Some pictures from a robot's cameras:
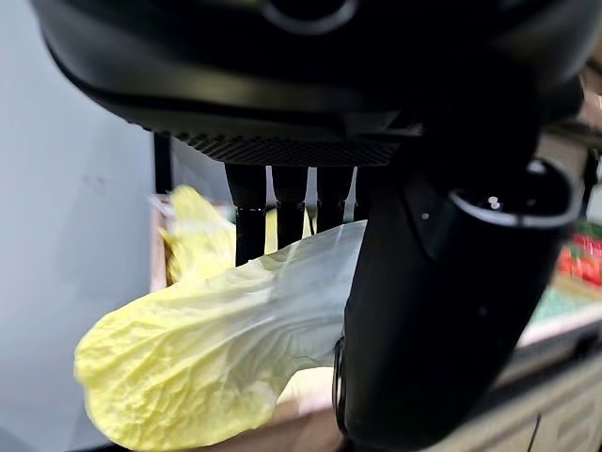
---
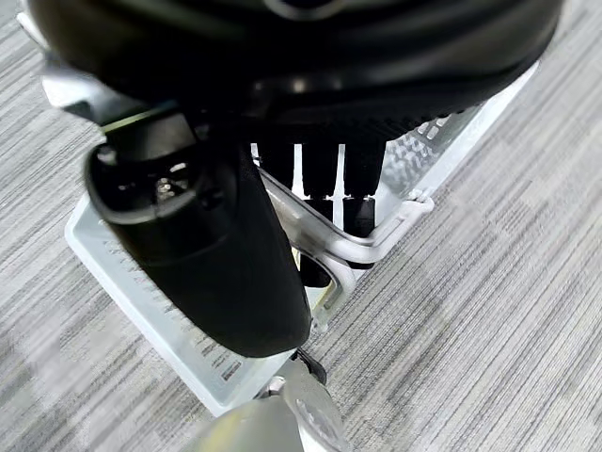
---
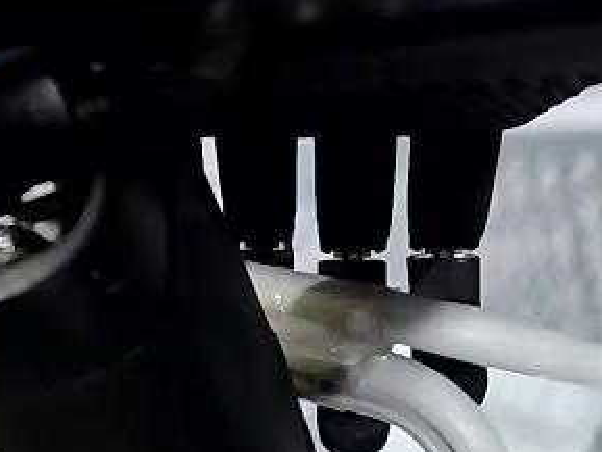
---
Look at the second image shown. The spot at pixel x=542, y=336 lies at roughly 535 millimeters from the camera.
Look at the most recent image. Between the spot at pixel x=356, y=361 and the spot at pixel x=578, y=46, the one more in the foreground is the spot at pixel x=578, y=46.
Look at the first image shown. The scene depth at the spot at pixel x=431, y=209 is 47 millimeters.
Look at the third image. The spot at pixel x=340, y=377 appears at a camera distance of 102 millimeters.
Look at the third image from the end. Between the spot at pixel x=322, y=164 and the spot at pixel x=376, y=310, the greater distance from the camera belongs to the spot at pixel x=322, y=164.
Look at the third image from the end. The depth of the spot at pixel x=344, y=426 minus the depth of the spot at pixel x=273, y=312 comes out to -24 millimeters.
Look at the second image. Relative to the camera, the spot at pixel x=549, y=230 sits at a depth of 591 millimeters.
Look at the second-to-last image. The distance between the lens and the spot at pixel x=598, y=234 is 578 millimeters.
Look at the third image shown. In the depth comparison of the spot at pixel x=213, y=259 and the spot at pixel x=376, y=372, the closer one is the spot at pixel x=213, y=259.
